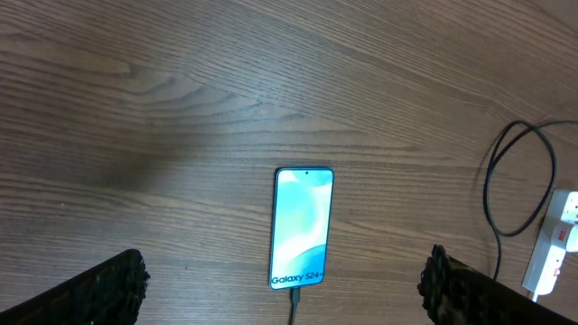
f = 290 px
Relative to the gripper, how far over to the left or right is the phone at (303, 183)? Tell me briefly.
My estimate is 1.7 centimetres right.
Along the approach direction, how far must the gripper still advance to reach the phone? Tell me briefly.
Looks like 23.9 centimetres.
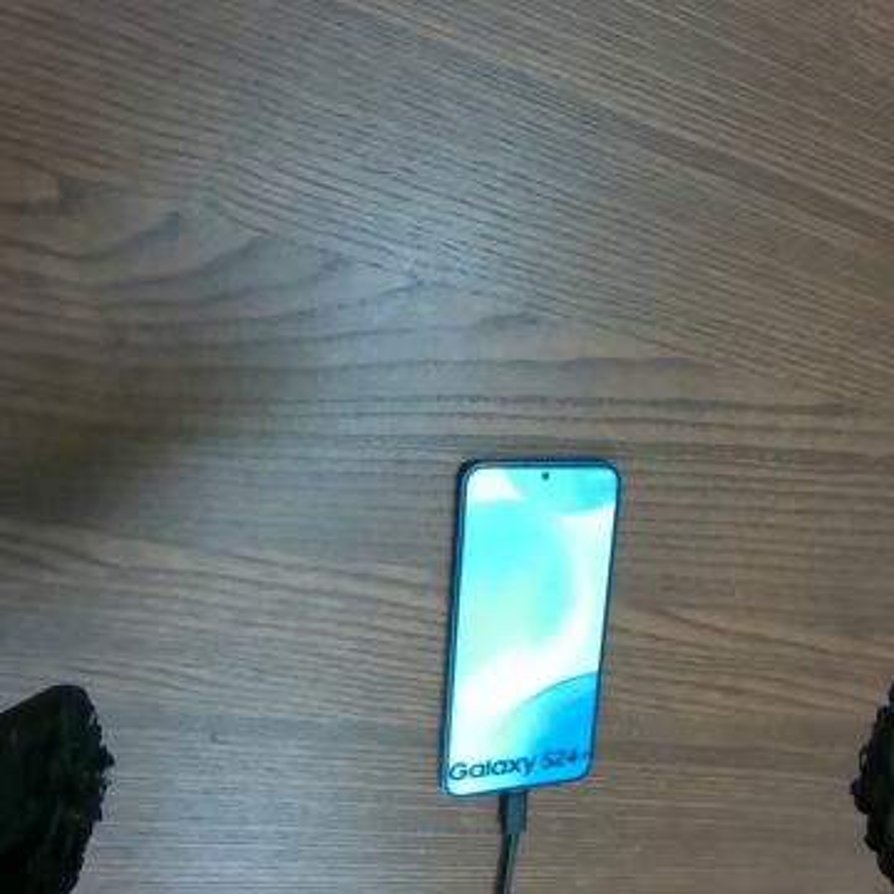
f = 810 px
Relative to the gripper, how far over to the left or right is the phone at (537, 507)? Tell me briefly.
My estimate is 1.7 centimetres right.
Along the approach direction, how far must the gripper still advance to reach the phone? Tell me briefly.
Looks like 23.8 centimetres.
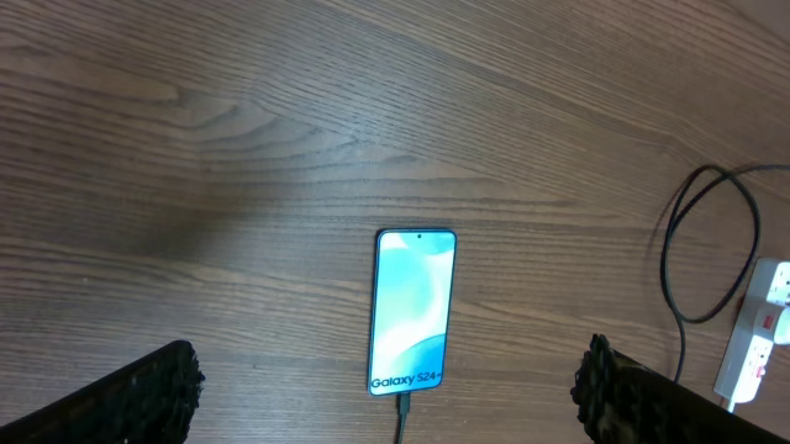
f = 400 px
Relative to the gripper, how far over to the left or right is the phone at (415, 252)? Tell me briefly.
My estimate is 1.7 centimetres right.
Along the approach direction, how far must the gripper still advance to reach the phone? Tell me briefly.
Looks like 23.8 centimetres.
